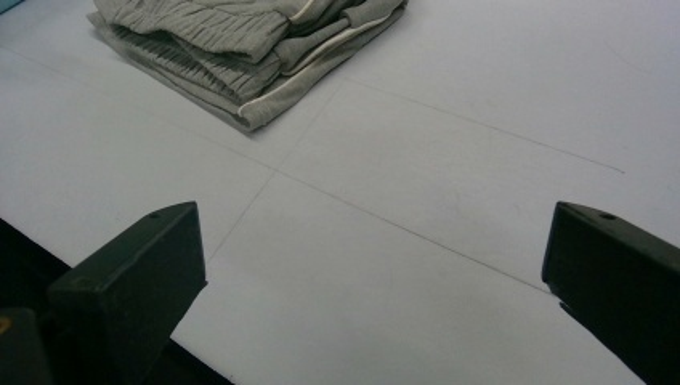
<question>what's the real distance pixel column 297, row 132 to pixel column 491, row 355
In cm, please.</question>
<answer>17.2 cm</answer>
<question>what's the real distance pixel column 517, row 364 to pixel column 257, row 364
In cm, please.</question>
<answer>12.1 cm</answer>
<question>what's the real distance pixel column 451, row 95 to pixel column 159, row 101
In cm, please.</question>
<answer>21.6 cm</answer>
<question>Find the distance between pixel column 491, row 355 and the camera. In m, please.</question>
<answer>0.162 m</answer>
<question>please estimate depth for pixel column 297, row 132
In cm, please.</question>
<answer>23.9 cm</answer>
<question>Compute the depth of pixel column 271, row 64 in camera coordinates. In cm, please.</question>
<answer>24.1 cm</answer>
